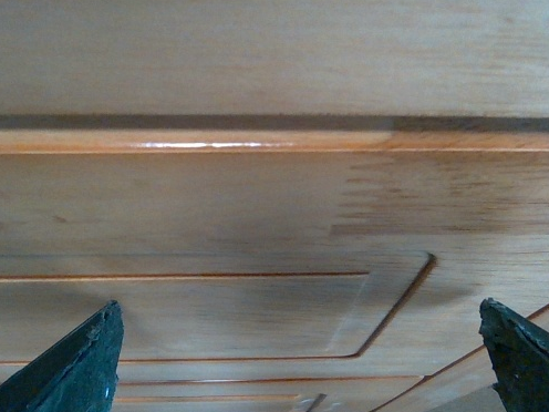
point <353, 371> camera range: 7 in
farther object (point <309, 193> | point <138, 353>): Point <138, 353>
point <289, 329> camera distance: 5 in
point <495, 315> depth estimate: 4 in
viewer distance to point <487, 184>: 3 in
